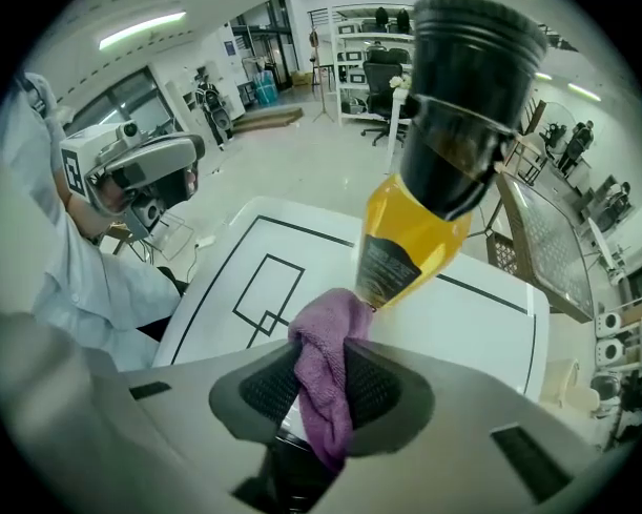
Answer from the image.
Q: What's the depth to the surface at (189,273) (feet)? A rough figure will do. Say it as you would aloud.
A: Four feet.
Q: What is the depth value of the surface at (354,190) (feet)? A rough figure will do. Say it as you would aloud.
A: Five feet.
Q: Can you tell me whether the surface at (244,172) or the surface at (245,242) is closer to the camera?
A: The surface at (245,242).
